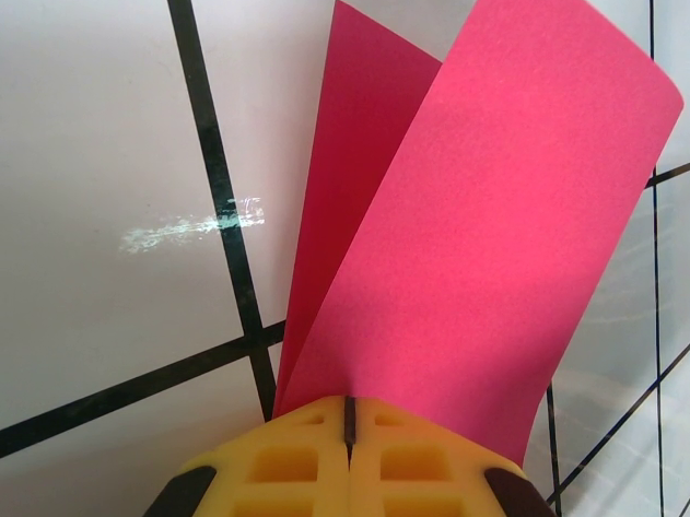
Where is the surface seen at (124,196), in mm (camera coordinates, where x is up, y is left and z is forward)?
(10, 35, 67)

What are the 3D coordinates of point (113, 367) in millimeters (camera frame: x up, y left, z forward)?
(-17, 37, 68)

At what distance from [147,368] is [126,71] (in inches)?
1.87

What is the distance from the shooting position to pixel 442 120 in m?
0.086

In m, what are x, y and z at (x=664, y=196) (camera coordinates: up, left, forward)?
(0.029, -0.151, 0.203)

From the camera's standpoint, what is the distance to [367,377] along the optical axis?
94 millimetres

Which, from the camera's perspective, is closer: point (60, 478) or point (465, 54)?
point (60, 478)

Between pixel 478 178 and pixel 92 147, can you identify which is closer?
pixel 92 147

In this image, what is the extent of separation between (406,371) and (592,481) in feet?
0.444

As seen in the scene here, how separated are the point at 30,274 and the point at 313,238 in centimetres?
4.8

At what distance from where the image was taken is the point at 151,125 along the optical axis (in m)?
0.069

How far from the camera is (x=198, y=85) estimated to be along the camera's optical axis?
0.073 m

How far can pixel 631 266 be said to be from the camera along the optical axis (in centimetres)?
18.5

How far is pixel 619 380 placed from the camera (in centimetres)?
18.6

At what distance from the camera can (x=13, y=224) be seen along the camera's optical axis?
0.194ft

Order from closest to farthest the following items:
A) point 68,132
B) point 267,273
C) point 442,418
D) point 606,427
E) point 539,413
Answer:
point 68,132 < point 267,273 < point 442,418 < point 539,413 < point 606,427

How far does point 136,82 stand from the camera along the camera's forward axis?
0.221 feet

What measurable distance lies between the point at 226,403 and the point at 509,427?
0.087m

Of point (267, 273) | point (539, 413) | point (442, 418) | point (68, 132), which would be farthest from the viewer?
point (539, 413)

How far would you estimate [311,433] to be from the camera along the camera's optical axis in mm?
74

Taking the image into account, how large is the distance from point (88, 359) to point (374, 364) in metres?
0.054

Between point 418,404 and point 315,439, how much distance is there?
1.53 inches

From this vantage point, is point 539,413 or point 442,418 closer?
point 442,418
